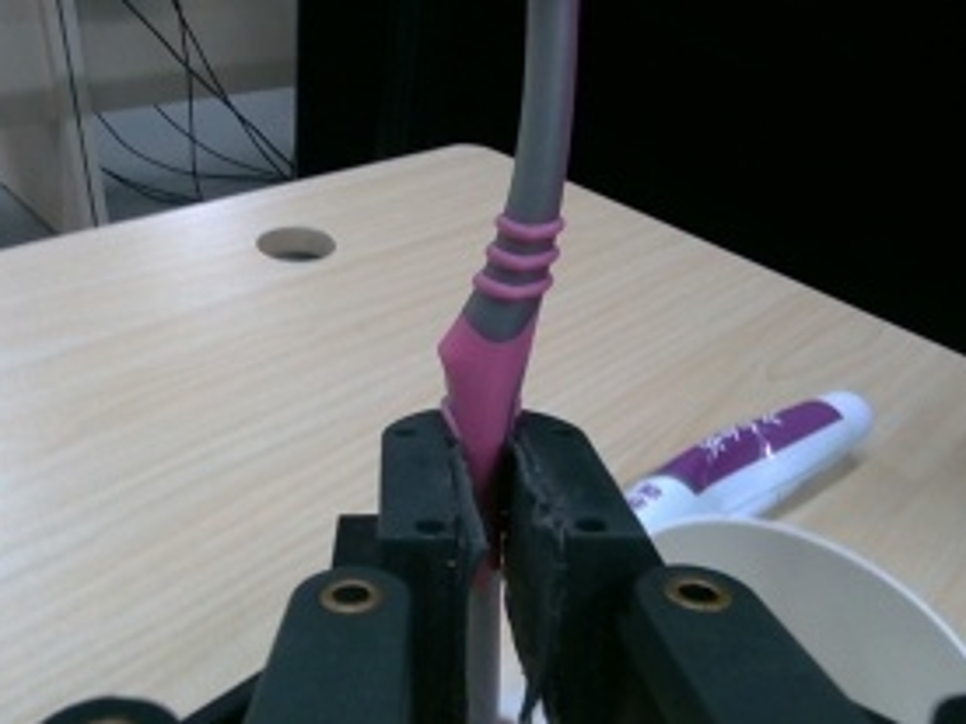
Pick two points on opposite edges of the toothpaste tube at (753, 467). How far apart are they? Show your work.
True span ≈ 3.6 cm
Endpoints: (739, 428), (769, 510)
Span in pixels = sqrt((769 - 739)^2 + (510 - 428)^2) = 87 px
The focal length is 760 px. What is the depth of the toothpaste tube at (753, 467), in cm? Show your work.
Distance = focal length * true span / span in pixels = 760 * 3.6 / 87 = 31.4 cm
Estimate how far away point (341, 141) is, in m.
1.419
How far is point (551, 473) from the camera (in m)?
0.089
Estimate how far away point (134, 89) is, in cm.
160.2
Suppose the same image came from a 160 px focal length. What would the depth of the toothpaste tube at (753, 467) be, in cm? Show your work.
Distance = focal length * true span / span in pixels = 160 * 3.6 / 87 = 6.6 cm
